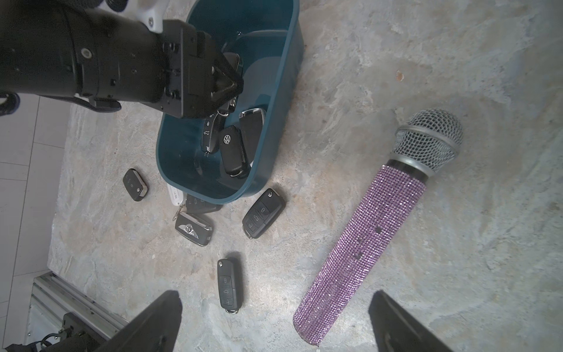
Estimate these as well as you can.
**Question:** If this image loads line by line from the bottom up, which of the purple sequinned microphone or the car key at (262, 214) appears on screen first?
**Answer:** the car key

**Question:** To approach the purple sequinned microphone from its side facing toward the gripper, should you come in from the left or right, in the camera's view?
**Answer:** left

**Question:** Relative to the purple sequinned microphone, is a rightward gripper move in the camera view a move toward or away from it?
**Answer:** toward

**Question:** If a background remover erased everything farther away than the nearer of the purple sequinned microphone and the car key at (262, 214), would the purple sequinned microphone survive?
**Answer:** yes

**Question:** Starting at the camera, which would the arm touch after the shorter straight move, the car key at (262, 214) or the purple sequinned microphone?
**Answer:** the purple sequinned microphone

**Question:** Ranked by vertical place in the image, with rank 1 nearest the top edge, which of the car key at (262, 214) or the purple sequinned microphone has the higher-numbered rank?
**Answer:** the car key

